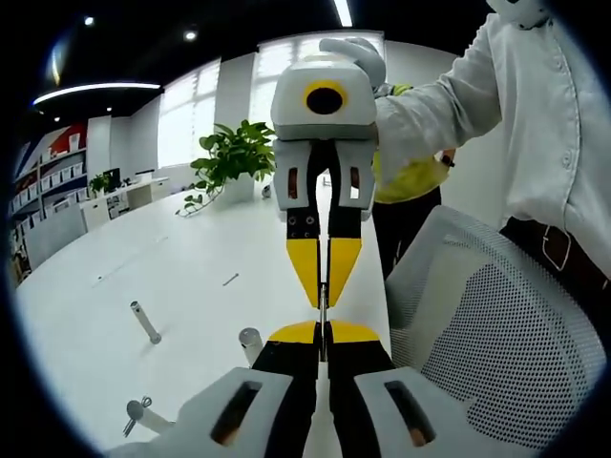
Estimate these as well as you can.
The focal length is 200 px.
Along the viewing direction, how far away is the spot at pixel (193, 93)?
229.0 centimeters
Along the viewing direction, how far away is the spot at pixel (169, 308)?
22.7 centimeters
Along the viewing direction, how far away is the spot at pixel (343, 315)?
25.7 centimeters
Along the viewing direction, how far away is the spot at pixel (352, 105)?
11.2 centimeters
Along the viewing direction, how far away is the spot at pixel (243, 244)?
44.5 centimeters
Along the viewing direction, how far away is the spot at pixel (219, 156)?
70.0 centimeters
